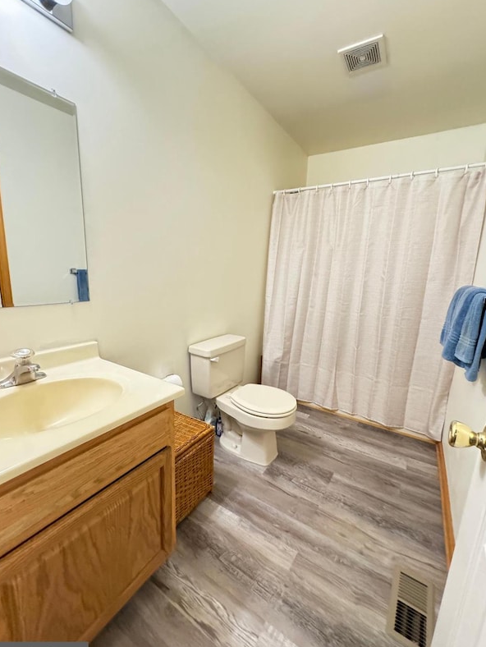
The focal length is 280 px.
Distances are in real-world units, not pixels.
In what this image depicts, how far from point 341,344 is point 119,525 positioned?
1958mm

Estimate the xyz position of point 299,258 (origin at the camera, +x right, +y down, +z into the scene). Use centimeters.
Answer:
(47, -55, 240)

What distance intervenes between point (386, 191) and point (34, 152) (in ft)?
6.83

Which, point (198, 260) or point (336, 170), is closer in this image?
point (198, 260)

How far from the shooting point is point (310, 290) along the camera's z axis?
2.40 meters

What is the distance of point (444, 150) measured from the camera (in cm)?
234

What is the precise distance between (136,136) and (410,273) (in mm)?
1891

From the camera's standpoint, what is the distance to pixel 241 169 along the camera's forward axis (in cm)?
201

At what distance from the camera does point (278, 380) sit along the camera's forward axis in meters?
2.56

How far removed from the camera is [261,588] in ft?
3.52

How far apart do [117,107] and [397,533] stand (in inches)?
91.1

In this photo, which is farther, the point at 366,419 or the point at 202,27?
the point at 366,419

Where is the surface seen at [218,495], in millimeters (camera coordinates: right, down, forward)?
(-133, 933, 1502)

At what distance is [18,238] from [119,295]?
425mm

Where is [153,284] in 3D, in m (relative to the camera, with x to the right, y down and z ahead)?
(-0.48, -0.20, 1.48)

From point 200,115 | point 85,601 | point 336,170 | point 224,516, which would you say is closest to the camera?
point 85,601

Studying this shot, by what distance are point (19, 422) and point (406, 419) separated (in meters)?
2.37

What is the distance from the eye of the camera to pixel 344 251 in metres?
2.24

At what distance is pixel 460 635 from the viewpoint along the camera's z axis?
0.50 metres

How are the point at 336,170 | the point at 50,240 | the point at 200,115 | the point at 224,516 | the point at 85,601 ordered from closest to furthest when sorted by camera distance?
1. the point at 85,601
2. the point at 50,240
3. the point at 224,516
4. the point at 200,115
5. the point at 336,170

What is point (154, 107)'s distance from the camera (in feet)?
4.47

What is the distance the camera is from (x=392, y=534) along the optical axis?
4.37ft

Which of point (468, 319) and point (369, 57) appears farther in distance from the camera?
point (369, 57)
